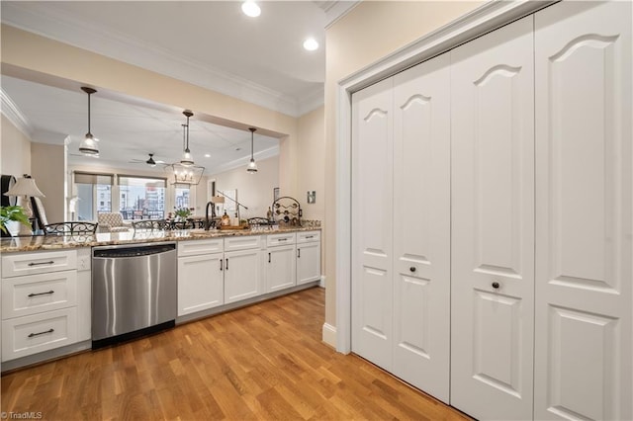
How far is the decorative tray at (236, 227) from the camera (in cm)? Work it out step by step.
Opposite edges: (220, 227), (248, 227)
True size ≈ 38.1 cm
Size in the image = 248 - 220 = 28 px
Focal length ≈ 250 px
Depth = focal length × true size / size in the image = 250 × 38.1 / 28 = 340.2 cm
